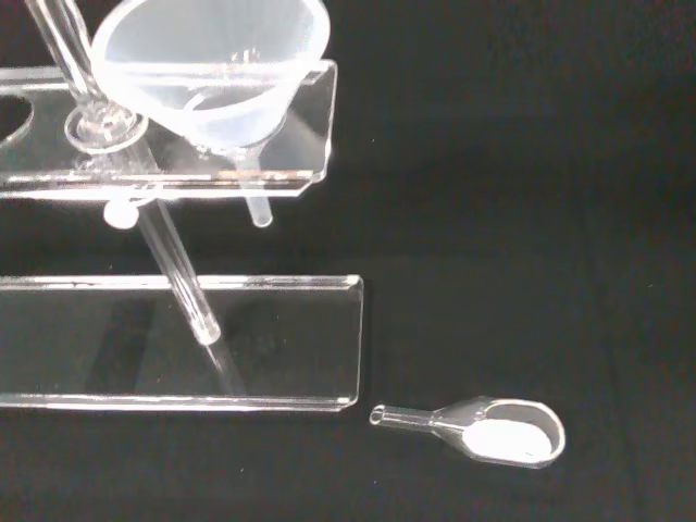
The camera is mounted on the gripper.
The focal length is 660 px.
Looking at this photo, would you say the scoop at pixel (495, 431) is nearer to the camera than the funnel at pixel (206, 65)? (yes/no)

no

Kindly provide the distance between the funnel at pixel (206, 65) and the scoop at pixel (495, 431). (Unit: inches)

9.7 inches

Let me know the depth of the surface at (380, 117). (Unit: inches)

22.0 inches

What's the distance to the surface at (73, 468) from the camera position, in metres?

0.385 metres

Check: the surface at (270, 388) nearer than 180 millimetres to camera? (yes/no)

no

